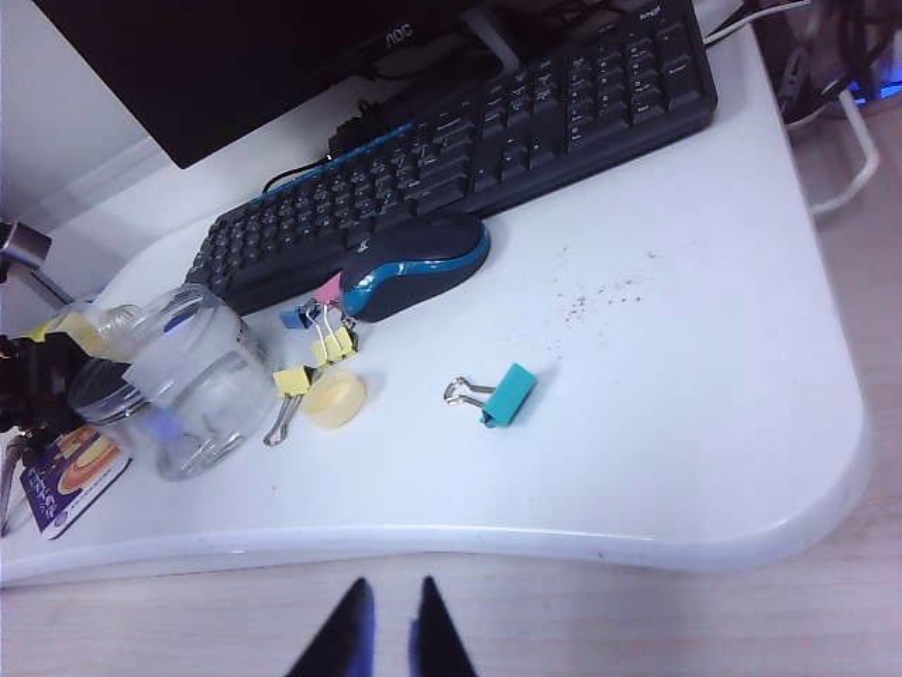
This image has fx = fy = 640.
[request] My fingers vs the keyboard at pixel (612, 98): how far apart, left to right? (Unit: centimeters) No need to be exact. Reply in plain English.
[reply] Taken left-right from the claw, the keyboard at pixel (612, 98) is located 9 cm to the right.
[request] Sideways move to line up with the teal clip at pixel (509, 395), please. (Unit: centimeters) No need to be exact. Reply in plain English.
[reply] For the fingers to line up with the teal clip at pixel (509, 395), the hand should shift 3 cm to the right.
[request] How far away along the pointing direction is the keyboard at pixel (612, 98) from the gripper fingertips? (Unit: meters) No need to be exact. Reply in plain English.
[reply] The keyboard at pixel (612, 98) lies ahead of the gripper tips, along the gripper axis, by 0.33 m.
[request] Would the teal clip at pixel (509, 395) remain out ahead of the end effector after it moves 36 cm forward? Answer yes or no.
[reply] no
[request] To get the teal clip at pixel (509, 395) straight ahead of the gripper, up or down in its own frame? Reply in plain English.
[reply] For pointing at the teal clip at pixel (509, 395), the required vertical shift in the end effector's frame is down.
